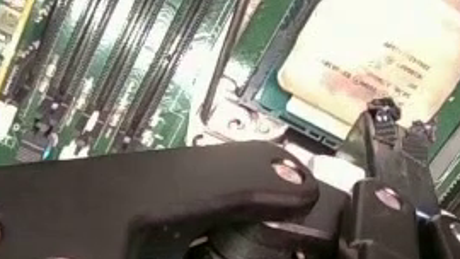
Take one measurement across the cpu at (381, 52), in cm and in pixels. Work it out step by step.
True span ≈ 4.2 cm
Opposite edges: (314, 8), (448, 96)
Span in the image = √((448 - 314)² + (96 - 8)²) = 160 px
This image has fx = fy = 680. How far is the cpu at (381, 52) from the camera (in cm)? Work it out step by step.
Distance = focal length · true span / span in the image = 680 · 4.2 / 160 = 17.9 cm
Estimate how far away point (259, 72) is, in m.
0.18
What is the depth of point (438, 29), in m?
0.17
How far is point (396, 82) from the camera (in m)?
0.18
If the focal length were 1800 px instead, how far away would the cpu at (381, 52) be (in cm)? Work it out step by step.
Distance = focal length · true span / span in the image = 1800 · 4.2 / 160 = 47.2 cm
